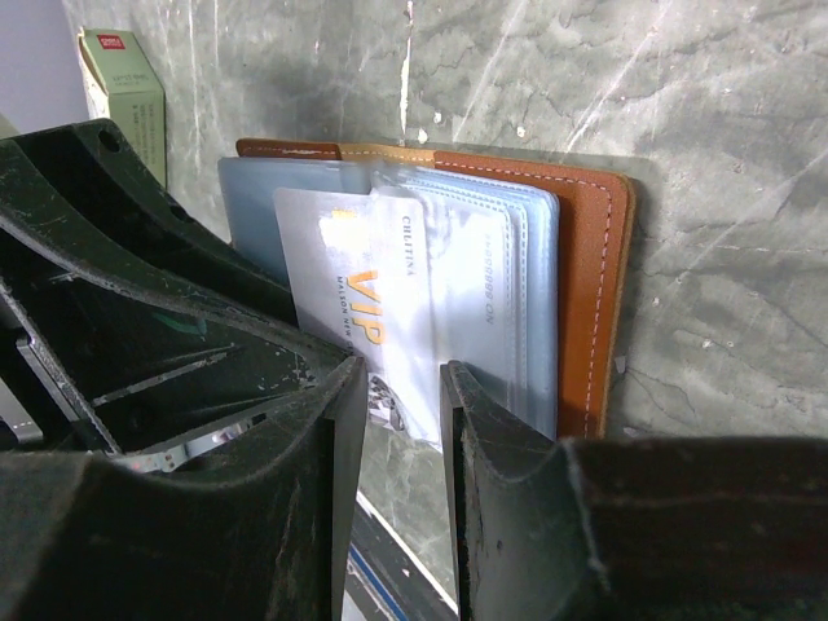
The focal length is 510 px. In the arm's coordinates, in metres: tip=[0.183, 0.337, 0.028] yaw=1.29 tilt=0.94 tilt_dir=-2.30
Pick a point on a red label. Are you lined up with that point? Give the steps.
Red label: at (110, 42)
Where the gripper would land if lowered straight down: (429, 356)
Offset right in the image ≈ -0.300 m
Offset up in the image ≈ 0.074 m
Image right, in the arm's axes = (cos(yaw), sin(yaw)) = (cos(1.29), sin(1.29)) = (0.277, 0.961)
Image up, in the arm's axes = (-sin(yaw), cos(yaw)) = (-0.961, 0.277)
Move = offset right · image right + offset up · image up = -0.300 · (0.277, 0.961) + 0.074 · (-0.961, 0.277) = (-0.154, -0.268) m
New position = tip + move = (0.183, 0.337) + (-0.154, -0.268) = (0.029, 0.069) m
Distance to move = √((-0.154)² + (-0.268)²) = 0.309 m
Lined up (within 0.02 m)? 0.309 ≥ 0.02, so no
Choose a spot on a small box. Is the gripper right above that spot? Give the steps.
Small box: at (124, 93)
Where the gripper would land if lowered straight down: (429, 356)
Offset right in the image ≈ -0.268 m
Offset up in the image ≈ 0.048 m
Image right, in the arm's axes = (cos(yaw), sin(yaw)) = (cos(1.29), sin(1.29)) = (0.277, 0.961)
Image up, in the arm's axes = (-sin(yaw), cos(yaw)) = (-0.961, 0.277)
Move = offset right · image right + offset up · image up = -0.268 · (0.277, 0.961) + 0.048 · (-0.961, 0.277) = (-0.120, -0.244) m
New position = tip + move = (0.183, 0.337) + (-0.120, -0.244) = (0.063, 0.093) m
Distance to move = √((-0.120)² + (-0.244)²) = 0.272 m
Lined up (within 0.02 m)? 0.272 ≥ 0.02, so no
